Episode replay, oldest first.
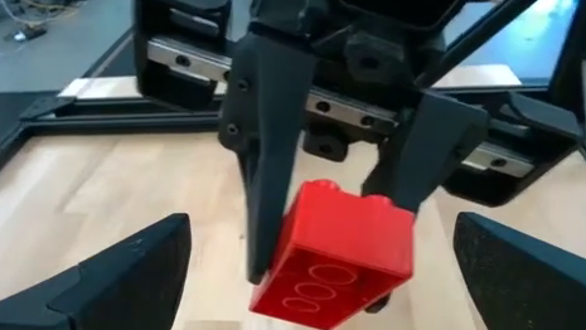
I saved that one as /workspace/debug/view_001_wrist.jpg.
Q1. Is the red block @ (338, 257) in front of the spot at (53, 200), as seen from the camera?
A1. yep

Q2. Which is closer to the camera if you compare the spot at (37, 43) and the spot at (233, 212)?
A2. the spot at (233, 212)

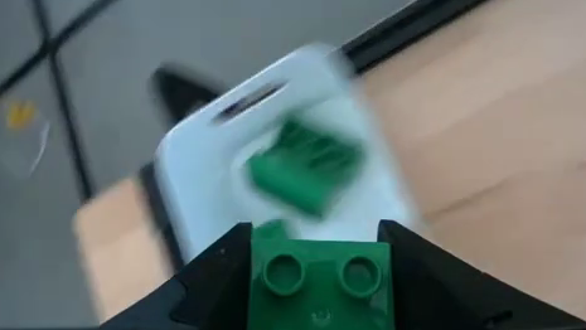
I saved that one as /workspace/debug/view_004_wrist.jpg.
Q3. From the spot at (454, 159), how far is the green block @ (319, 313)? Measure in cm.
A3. 23.0cm

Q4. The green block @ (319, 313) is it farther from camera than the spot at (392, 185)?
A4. nope

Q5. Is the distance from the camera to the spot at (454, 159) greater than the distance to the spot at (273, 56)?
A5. nope

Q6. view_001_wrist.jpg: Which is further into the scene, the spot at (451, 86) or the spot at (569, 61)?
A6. the spot at (451, 86)

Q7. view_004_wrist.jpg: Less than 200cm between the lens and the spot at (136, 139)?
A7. yep

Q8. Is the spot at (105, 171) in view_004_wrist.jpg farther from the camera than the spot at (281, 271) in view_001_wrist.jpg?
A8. yep

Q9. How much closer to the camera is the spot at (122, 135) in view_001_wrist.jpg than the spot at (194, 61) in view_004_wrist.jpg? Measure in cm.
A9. 79.3cm

